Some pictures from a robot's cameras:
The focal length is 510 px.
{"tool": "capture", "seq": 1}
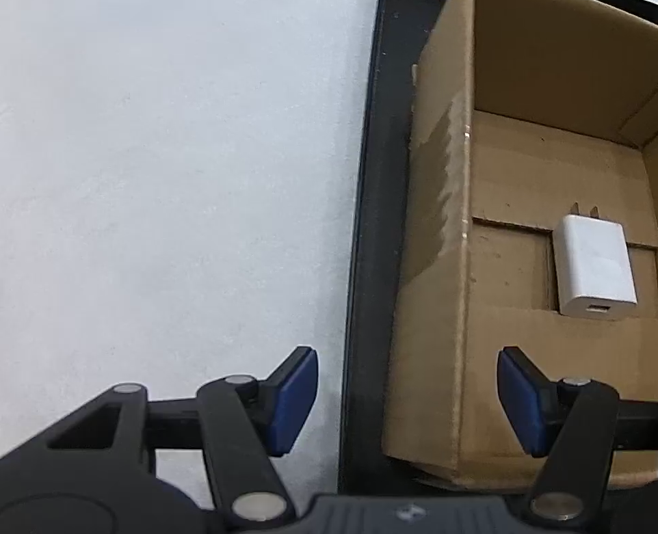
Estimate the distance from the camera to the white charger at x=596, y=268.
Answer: 0.213 m
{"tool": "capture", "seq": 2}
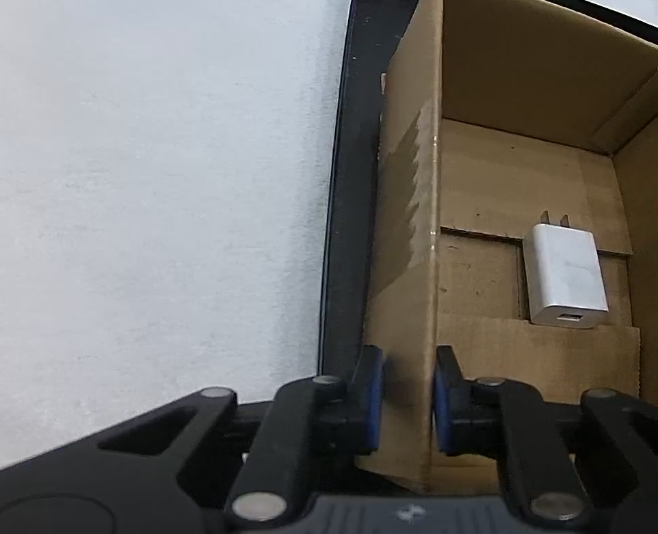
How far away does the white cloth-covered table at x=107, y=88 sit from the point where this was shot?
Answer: 0.259 m
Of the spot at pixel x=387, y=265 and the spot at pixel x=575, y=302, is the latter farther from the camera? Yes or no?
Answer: Yes
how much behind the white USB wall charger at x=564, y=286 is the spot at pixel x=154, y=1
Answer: 0.070 m
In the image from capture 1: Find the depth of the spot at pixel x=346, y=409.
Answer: 0.203 m
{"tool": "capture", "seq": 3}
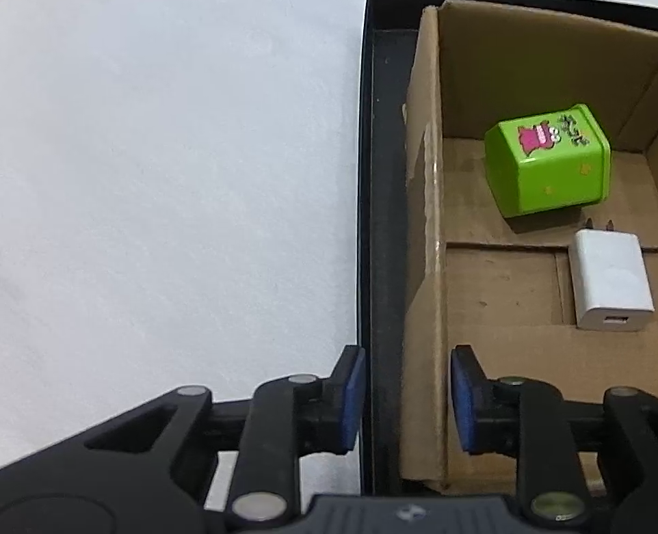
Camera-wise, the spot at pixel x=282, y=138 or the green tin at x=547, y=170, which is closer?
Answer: The green tin at x=547, y=170
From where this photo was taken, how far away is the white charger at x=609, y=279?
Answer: 0.210 m
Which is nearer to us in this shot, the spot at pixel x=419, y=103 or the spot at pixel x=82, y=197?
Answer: The spot at pixel x=419, y=103
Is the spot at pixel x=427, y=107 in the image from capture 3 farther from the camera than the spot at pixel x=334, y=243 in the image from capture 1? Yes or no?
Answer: No
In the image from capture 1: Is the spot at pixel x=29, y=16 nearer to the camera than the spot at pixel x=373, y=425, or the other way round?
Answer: The spot at pixel x=373, y=425
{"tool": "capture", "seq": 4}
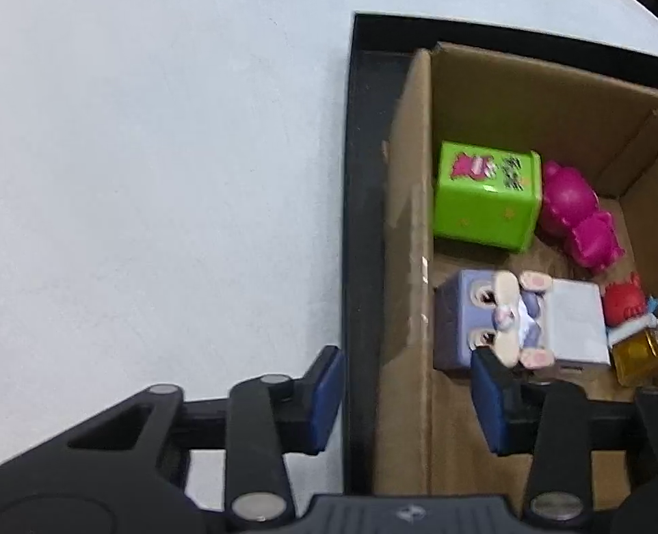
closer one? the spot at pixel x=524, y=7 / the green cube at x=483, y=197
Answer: The green cube at x=483, y=197
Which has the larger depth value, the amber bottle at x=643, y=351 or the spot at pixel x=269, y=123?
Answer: The spot at pixel x=269, y=123
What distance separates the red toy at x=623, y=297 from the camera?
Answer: 0.232 m
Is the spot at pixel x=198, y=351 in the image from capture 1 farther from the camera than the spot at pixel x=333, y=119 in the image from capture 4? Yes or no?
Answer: No
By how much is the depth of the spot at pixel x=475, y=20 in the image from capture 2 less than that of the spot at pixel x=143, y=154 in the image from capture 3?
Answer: 0.117 m
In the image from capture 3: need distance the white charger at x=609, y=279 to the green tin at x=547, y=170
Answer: 0.059 m
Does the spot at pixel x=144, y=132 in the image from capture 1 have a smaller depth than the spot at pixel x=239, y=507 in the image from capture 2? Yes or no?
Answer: No
